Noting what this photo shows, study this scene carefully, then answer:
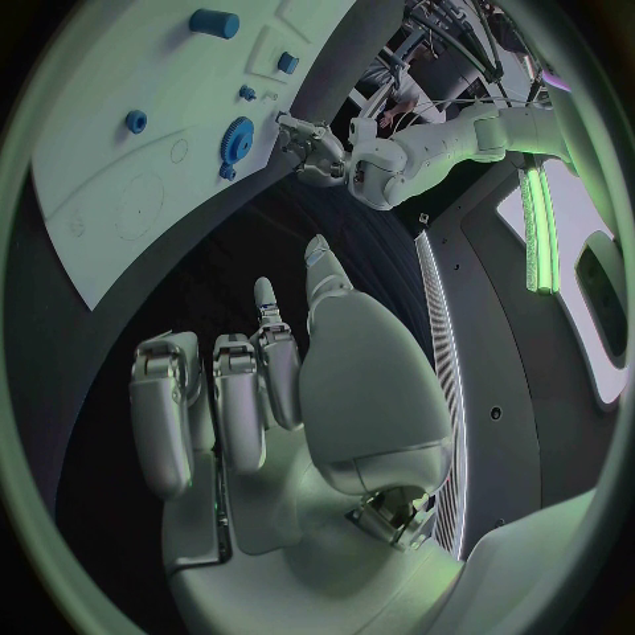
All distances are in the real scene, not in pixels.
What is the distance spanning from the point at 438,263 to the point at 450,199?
3.544 feet

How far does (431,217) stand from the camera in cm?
237.2

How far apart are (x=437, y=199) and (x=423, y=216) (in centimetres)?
33.2

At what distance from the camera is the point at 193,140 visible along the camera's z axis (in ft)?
0.438

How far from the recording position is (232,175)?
8.78 inches

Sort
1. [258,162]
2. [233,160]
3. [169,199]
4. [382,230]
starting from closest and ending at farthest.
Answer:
1. [169,199]
2. [233,160]
3. [258,162]
4. [382,230]

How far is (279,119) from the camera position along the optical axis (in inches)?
8.96

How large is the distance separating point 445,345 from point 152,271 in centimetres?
197.0

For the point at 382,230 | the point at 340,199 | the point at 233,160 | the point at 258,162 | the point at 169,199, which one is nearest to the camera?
the point at 169,199

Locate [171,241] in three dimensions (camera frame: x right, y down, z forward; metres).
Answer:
(-0.215, -0.092, 0.213)

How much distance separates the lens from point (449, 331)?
148.1cm

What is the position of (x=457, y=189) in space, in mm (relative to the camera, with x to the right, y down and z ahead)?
(2269, -1599, 1978)

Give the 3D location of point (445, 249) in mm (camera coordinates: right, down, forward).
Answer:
(1816, -742, 1978)

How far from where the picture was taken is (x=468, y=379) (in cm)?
111.4

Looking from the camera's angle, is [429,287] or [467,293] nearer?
[467,293]

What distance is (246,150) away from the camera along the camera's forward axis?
0.689ft

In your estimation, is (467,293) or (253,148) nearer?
(253,148)

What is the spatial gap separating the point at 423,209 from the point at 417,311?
174.1 cm

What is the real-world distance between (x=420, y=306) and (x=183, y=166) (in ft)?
6.453

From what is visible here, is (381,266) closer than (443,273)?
Yes

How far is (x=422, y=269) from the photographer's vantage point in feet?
7.238

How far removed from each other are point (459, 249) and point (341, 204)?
5.415 ft

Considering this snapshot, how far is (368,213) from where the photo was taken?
5.440 feet
